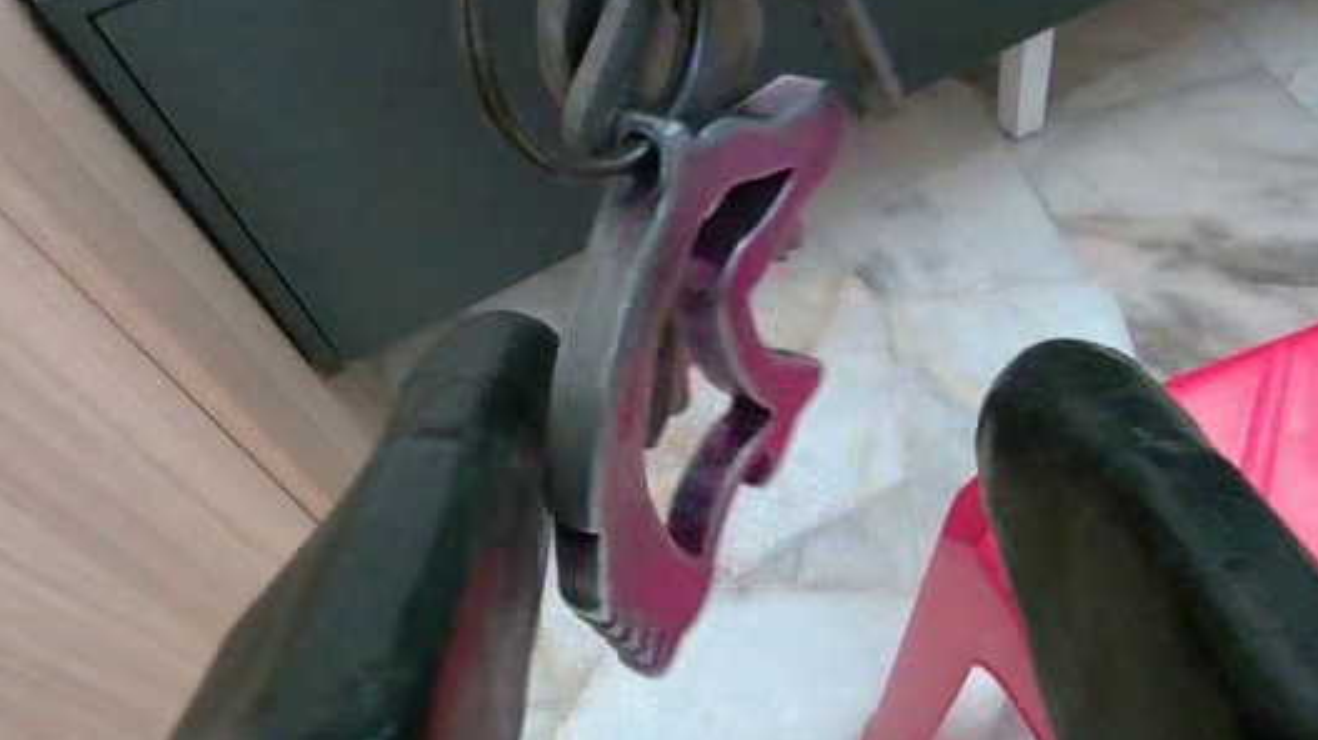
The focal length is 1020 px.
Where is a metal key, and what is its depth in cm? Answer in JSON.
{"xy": [689, 233], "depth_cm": 9.3}
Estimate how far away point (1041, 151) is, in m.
1.151
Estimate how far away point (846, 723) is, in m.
0.795
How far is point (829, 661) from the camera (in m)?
0.829
